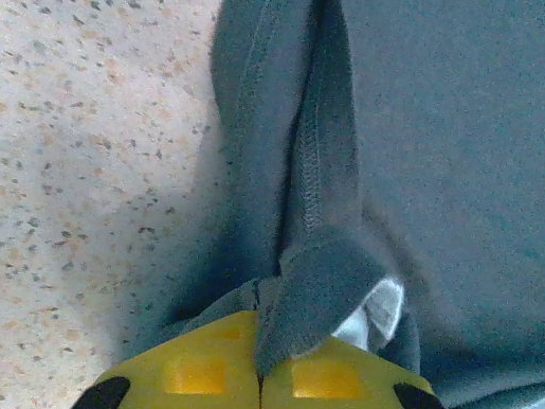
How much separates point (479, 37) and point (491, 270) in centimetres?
11.5

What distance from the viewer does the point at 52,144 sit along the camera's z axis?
122 mm

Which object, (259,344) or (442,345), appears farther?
(442,345)

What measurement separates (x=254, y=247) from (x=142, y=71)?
2.84 inches

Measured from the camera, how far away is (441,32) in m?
0.187

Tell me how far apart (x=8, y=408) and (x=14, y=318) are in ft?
0.091

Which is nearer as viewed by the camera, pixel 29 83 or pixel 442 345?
pixel 29 83

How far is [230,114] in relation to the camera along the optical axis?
14.6 centimetres

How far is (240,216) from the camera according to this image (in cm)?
15.1

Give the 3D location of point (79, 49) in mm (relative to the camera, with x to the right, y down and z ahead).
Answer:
(-60, -48, 123)

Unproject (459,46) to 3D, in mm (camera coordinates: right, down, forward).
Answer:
(88, -74, 192)

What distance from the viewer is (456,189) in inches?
7.86

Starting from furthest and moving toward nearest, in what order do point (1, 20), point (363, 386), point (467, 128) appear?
point (467, 128) > point (1, 20) > point (363, 386)

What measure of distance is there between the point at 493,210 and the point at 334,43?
0.400ft

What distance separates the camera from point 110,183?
0.131 metres

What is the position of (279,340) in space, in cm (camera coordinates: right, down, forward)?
(0.1, 2.5, 7.6)

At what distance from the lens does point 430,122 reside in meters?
0.189

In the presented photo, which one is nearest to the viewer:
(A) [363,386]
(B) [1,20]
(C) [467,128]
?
(A) [363,386]

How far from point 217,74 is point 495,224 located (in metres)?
0.159

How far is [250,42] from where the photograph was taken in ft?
0.474

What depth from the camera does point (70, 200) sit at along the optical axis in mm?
126

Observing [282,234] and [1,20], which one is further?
[282,234]

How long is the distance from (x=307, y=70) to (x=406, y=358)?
0.121 metres
